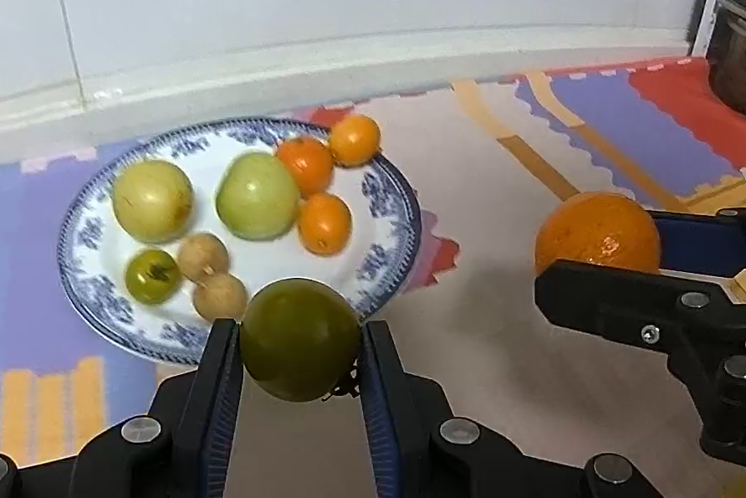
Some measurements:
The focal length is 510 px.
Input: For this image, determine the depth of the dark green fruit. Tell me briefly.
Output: 108 millimetres.
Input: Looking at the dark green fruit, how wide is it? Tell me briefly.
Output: 26 millimetres
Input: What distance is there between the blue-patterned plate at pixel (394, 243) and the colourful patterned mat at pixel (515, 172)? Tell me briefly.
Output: Best guess: 138 millimetres.
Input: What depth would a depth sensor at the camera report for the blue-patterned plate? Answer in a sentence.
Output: I'd estimate 284 millimetres.
